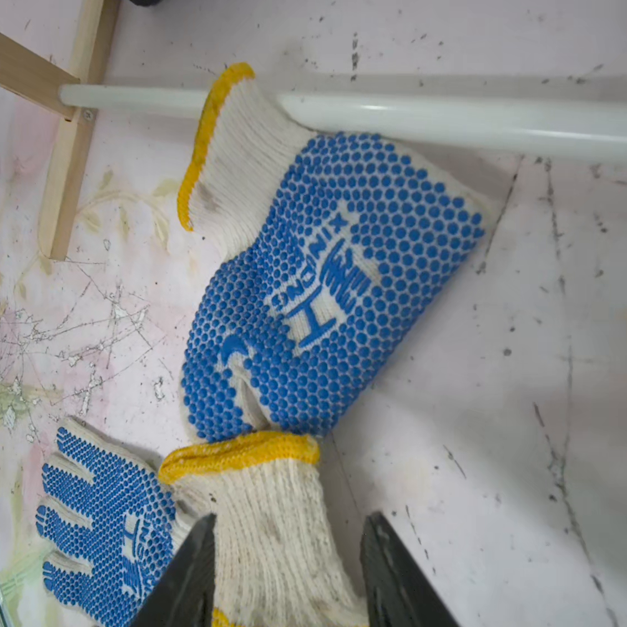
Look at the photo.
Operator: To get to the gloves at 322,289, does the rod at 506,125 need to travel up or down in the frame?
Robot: down
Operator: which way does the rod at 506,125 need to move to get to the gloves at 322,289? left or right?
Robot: left
